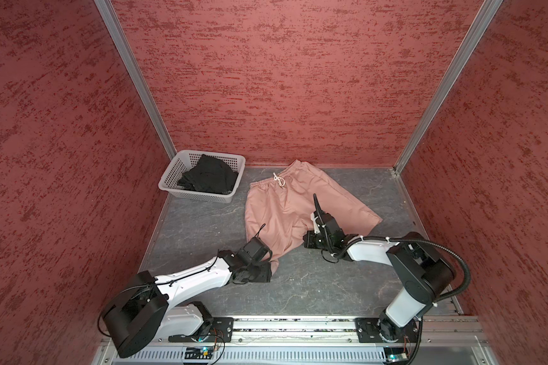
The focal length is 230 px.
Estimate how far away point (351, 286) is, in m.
0.853
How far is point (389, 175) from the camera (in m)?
1.221
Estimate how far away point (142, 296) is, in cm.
46.6
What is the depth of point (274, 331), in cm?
76.7
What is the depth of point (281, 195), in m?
1.098
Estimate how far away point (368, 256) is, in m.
0.621
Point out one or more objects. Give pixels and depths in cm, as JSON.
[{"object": "white plastic basket", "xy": [181, 161], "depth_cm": 116.0}, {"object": "black shorts", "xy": [203, 176], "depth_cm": 108.0}]
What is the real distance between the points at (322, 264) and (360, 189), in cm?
45.0
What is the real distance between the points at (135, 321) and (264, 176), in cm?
86.1
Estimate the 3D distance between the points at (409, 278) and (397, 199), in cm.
70.8
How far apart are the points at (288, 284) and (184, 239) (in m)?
0.469
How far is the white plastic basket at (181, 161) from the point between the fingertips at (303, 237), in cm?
71.4
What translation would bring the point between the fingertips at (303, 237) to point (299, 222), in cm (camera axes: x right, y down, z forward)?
-1.7, -6.0, 3.1
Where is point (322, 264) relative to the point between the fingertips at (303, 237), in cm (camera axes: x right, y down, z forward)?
6.9, 9.7, -5.1
